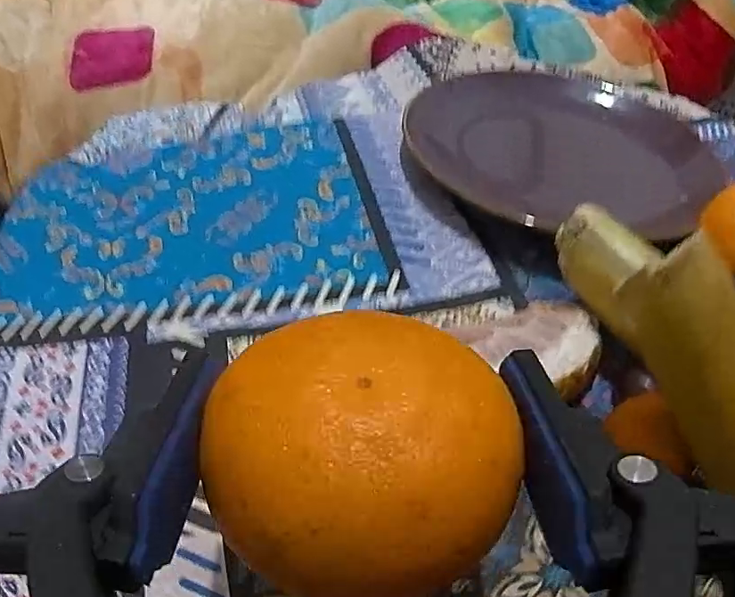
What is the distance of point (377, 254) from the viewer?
24.8cm

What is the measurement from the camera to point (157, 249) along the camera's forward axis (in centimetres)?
24.7

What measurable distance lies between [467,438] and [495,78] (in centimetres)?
32.5

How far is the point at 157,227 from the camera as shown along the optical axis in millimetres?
258

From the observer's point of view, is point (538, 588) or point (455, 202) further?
point (455, 202)

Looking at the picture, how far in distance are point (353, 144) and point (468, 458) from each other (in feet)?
0.836

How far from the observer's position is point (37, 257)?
0.240 metres

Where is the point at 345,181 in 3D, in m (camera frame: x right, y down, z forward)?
(-0.012, -0.062, 0.288)

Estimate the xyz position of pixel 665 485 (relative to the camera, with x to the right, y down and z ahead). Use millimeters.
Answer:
(46, 31, 73)

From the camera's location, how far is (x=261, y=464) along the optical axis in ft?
0.275

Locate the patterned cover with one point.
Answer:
(201, 226)

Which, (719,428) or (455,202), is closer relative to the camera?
(719,428)

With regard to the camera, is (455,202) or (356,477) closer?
(356,477)

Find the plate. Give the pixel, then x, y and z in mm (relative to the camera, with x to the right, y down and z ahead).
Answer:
[558, 155], at (114, -82, 304)

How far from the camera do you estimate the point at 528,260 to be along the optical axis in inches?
9.70

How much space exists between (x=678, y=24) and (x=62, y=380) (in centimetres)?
79.9

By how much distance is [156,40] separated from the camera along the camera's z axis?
1.577 feet

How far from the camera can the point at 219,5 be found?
0.516 metres

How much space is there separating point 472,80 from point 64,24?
45.8cm
